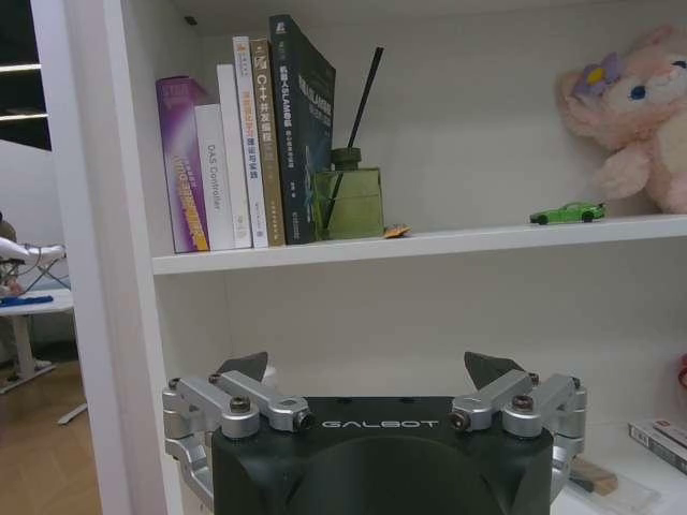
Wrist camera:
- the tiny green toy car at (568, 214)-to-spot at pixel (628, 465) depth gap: 8.7 cm
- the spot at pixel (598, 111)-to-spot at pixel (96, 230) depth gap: 9.3 cm
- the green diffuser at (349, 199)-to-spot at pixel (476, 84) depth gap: 10.3 cm
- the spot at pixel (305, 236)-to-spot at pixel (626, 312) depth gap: 18.2 cm
